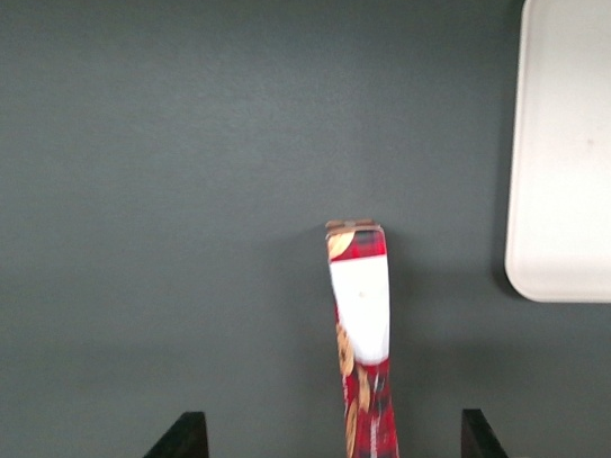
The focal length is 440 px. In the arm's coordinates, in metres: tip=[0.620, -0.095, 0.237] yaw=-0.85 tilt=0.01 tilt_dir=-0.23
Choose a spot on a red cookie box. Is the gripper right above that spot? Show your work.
Red cookie box: pixel (362, 385)
Going straight down, the gripper lands at: (343, 314)
Gap right in the image: about 0.013 m
Gap up in the image: about -0.054 m
Image right, in the arm's axes = (cos(yaw), sin(yaw)) = (cos(-0.85), sin(-0.85)) = (0.660, -0.751)
Image up, in the arm's axes = (-sin(yaw), cos(yaw)) = (0.751, 0.660)
Move = gap right * image right + gap up * image up = 0.013 * (0.660, -0.751) + (-0.054) * (0.751, 0.660) = (-0.032, -0.045) m
New position = tip + move = (0.620, -0.095) + (-0.032, -0.045) = (0.588, -0.140) m
Distance to move = sqrt((-0.032)^2 + (-0.045)^2) = 0.055 m
Lined up (within 0.02 m)? 0.055 >= 0.02, so no
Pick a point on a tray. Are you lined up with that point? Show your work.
Tray: pixel (608, 144)
Going straight down, the gripper lands at: (343, 314)
Gap right in the image: about 0.223 m
Gap up in the image: about 0.124 m
Image right, in the arm's axes = (cos(yaw), sin(yaw)) = (cos(-0.85), sin(-0.85)) = (0.660, -0.751)
Image up, in the arm's axes = (-sin(yaw), cos(yaw)) = (0.751, 0.660)
Move = gap right * image right + gap up * image up = 0.223 * (0.660, -0.751) + 0.124 * (0.751, 0.660) = (0.240, -0.086) m
New position = tip + move = (0.620, -0.095) + (0.240, -0.086) = (0.860, -0.181) m
Distance to move = sqrt(0.240^2 + (-0.086)^2) = 0.255 m
Lined up (within 0.02 m)? 0.255 >= 0.02, so no
